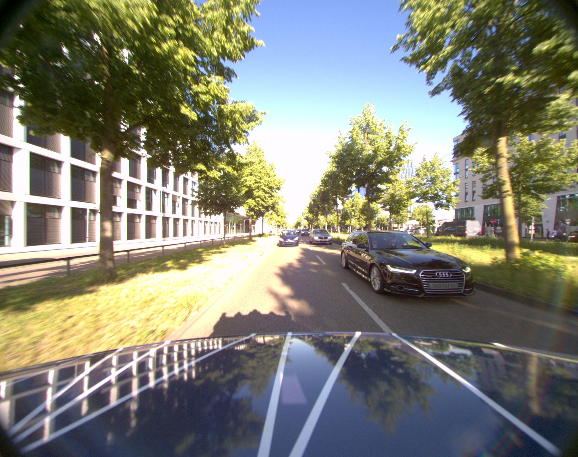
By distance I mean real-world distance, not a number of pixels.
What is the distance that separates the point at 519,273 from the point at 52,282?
13.8 metres

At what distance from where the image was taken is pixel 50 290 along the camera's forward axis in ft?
17.7

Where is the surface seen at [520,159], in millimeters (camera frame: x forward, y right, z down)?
(13535, 15375, -4744)

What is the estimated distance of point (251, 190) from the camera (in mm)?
22849

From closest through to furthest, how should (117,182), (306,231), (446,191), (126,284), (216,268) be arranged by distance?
(126,284) < (216,268) < (117,182) < (446,191) < (306,231)

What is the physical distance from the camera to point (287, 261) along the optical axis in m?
10.1

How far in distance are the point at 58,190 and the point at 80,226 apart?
3.07 meters

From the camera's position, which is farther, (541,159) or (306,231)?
(306,231)

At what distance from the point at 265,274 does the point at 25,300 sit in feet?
19.4

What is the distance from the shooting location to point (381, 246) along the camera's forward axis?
727 centimetres

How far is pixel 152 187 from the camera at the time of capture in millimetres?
25162

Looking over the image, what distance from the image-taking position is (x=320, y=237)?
63.5ft

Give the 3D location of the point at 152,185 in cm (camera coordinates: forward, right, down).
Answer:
(2510, -1704, -563)

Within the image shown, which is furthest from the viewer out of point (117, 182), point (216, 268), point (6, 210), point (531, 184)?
point (117, 182)

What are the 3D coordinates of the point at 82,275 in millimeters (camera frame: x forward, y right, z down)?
(7693, -7871, 1690)

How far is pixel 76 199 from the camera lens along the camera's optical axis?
16.6 m

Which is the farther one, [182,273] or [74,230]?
[74,230]

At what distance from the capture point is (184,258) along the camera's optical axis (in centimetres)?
1079

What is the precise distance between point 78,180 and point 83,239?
4831 millimetres

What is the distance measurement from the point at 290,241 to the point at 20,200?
58.9ft

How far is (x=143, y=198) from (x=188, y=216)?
34.1 ft

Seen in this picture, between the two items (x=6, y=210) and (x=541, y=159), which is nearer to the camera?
(x=6, y=210)

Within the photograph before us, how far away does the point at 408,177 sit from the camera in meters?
25.7
